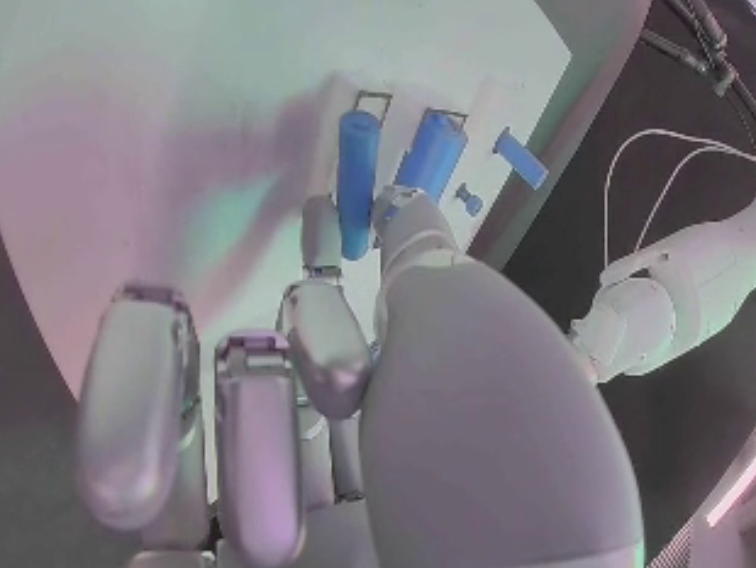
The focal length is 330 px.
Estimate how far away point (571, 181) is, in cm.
65.2
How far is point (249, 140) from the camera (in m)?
0.101
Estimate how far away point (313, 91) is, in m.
0.108
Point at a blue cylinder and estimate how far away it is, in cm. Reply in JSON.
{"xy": [440, 140], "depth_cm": 13.9}
